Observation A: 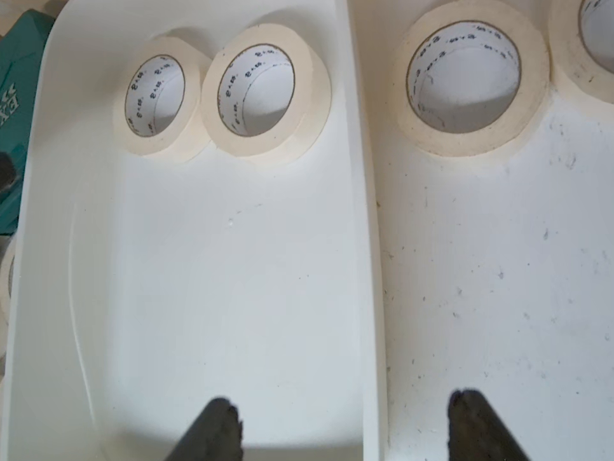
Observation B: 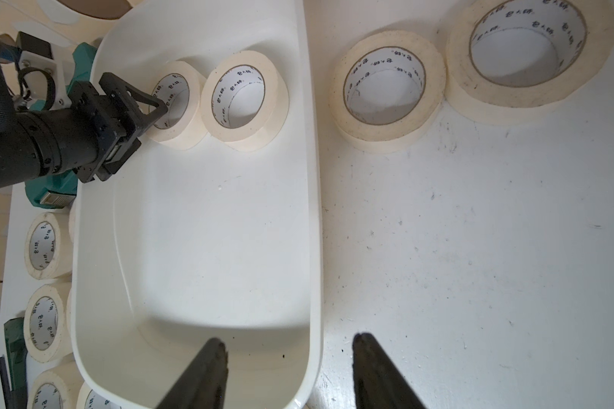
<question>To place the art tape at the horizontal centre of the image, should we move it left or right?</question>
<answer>right</answer>
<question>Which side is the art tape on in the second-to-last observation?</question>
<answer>right</answer>
